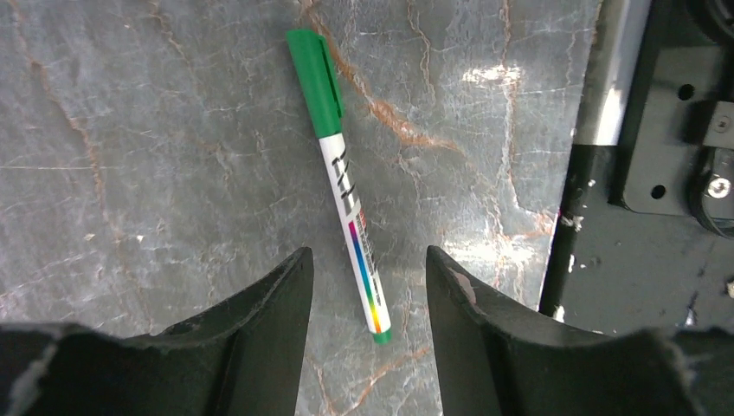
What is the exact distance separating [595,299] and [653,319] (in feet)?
0.102

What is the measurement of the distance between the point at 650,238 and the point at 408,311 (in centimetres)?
11.6

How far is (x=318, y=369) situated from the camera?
192 mm

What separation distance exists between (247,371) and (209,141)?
0.119 m

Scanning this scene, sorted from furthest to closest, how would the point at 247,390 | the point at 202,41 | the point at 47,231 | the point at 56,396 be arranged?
the point at 47,231 → the point at 202,41 → the point at 247,390 → the point at 56,396

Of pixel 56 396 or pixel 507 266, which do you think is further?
pixel 507 266

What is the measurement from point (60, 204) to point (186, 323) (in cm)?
14.0

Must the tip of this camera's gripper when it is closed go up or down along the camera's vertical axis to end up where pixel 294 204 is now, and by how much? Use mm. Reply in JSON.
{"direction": "up", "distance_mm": 20}

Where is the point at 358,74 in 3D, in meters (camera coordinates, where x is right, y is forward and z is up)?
(-0.006, 0.154, 0.055)

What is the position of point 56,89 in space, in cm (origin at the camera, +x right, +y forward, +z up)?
(-13.5, 15.8, 5.1)

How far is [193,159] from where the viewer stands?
0.165 meters

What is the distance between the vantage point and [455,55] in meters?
0.152

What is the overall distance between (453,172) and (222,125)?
103mm

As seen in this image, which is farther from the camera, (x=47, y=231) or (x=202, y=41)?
(x=47, y=231)

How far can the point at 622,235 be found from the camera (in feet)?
0.559

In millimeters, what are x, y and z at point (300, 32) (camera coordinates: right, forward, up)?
(-27, 140, 66)

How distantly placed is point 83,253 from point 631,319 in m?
0.267

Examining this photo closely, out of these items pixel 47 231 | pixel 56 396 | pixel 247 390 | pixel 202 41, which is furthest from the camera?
pixel 47 231

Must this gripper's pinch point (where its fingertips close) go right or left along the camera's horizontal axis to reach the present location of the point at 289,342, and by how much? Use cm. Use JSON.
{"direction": "left", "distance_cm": 2.2}

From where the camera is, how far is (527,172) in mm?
164

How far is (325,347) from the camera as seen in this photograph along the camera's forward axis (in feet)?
0.620

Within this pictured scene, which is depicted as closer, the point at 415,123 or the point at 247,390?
the point at 247,390

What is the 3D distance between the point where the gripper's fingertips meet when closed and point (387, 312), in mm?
45

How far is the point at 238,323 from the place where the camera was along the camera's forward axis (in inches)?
3.09

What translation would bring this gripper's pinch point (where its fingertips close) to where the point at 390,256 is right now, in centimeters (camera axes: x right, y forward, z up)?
(1.0, 2.6, -0.4)

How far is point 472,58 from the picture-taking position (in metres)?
0.152

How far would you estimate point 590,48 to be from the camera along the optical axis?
15.1 cm
